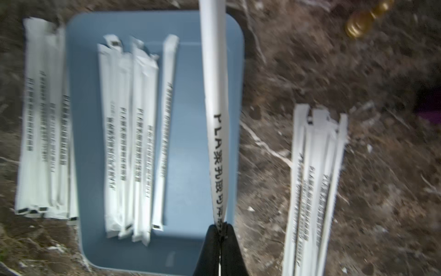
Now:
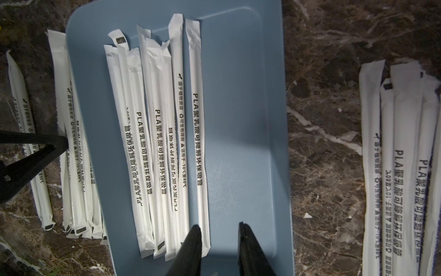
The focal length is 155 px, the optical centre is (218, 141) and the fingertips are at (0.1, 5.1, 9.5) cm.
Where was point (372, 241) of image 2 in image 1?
[291, 230]
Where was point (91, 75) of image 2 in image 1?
[83, 68]
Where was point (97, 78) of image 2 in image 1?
[87, 72]
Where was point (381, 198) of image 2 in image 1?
[299, 199]
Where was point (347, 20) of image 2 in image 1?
[290, 72]
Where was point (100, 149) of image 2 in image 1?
[81, 135]
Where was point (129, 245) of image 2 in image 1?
[97, 224]
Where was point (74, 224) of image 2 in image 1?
[35, 203]
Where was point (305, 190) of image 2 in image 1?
[251, 189]
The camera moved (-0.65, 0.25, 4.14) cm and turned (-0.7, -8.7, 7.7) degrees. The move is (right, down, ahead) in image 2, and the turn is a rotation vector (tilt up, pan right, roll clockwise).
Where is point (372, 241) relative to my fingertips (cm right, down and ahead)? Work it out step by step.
Match in image 1: (291, 230)
Lens distortion: small
With the camera's turn undone = (291, 230) rotated by (0.7, 8.7, -7.7) degrees = (334, 223)
Disparity in x = 334 - 372 = -38 px
Pixels from centre = 334 - 218 = 116 px
Depth = (focal length * move right - pixels from centre * move ahead) / disparity = (155 * (-0.65) - 116 * 4.14) / (-38) = (-100.75 - 480.24) / (-38) = -580.99 / (-38) = 15.3 cm
Right of the camera ~ 15.3 cm
Down from the camera ~ 9.2 cm
Offset = (right, down, depth) - fingertips = (15.3, 9.2, 15.3) - (0.1, 5.1, 9.5) = (15.2, 4.1, 5.8) cm
Between the fingers? no
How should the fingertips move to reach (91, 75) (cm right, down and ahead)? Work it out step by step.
Match in image 1: (83, 68)
Lens distortion: small
With the camera's turn undone = (83, 68) rotated by (0.7, 8.7, -7.7) degrees = (112, 89)
Disparity in x = 112 - 91 = 21 px
Pixels from centre = 112 - 218 = -106 px
Depth = (focal length * move right - pixels from centre * move ahead) / disparity = (155 * (-0.65) - (-106) * 4.14) / 21 = (-100.75 - (-438.84)) / 21 = 338.09 / 21 = 16.1 cm
Right of the camera ~ -13.2 cm
Down from the camera ~ -6.5 cm
Offset = (right, down, depth) - fingertips = (-13.2, -6.5, 16.1) - (0.1, 5.1, 9.5) = (-13.3, -11.6, 6.6) cm
Between the fingers? no
